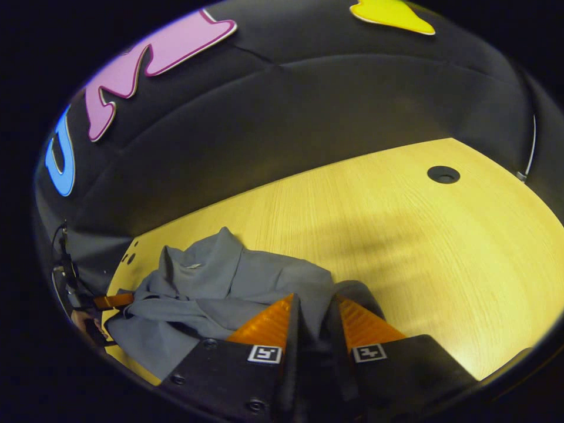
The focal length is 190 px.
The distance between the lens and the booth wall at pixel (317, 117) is 258 mm.
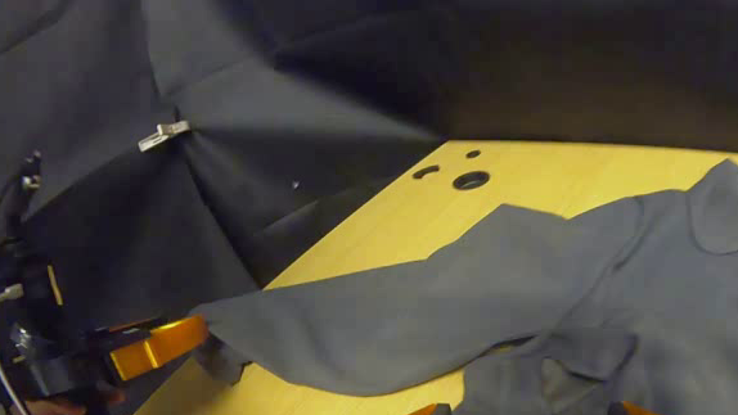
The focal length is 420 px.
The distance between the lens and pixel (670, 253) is 288 mm.
